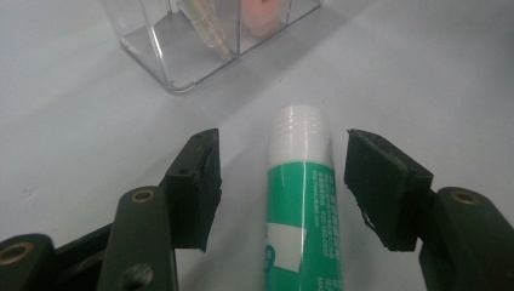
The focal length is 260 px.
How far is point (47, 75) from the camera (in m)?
0.138
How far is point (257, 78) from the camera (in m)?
0.146
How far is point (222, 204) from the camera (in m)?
0.109
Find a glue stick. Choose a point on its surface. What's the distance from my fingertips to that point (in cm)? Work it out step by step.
Where the fingertips would meet: at (279, 163), depth ~ 11.4 cm
Glue stick: at (302, 229), depth ~ 8.1 cm
Ahead = object depth - fingertip depth = 8.1 - 11.4 = -3.3 cm
Right of the fingertips ~ 0.4 cm
Down from the fingertips ~ 1.8 cm
Distance = sqrt(ahead**2 + right**2 + down**2) = sqrt((-3.3)**2 + 0.4**2 + 1.8**2) = 3.8 cm
